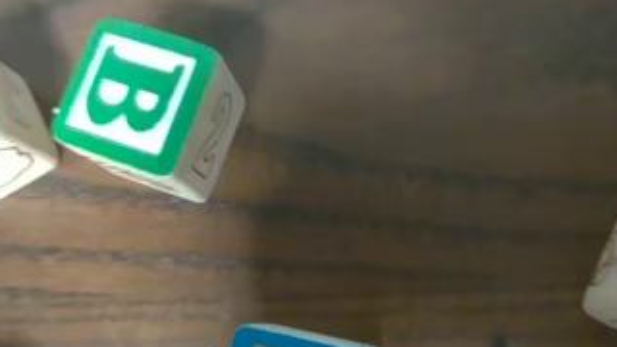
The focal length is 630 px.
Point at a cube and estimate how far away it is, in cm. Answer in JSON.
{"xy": [153, 103], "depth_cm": 13.4}
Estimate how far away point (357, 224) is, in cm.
15.4
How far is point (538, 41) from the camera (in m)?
0.16
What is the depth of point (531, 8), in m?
0.16
